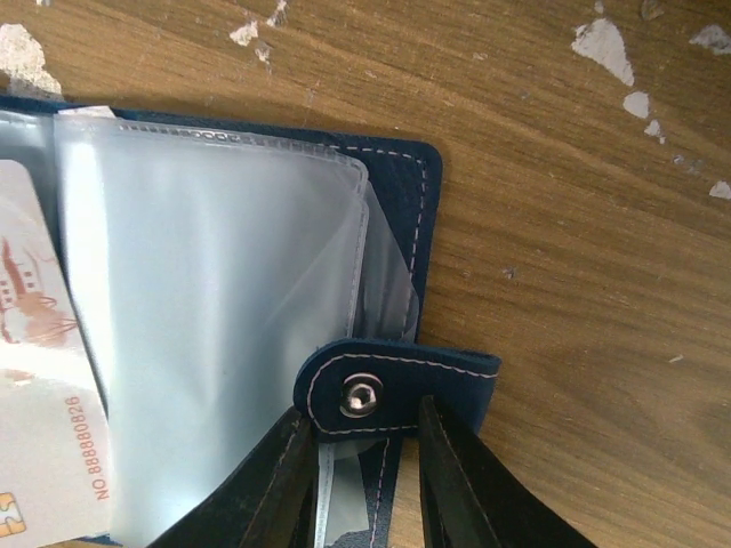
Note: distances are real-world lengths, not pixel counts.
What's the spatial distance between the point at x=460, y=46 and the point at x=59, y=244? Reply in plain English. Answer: About 0.086 meters apart.
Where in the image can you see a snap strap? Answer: x=394, y=389
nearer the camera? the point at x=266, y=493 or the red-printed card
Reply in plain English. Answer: The point at x=266, y=493, it seems.
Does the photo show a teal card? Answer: No.
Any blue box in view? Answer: No.
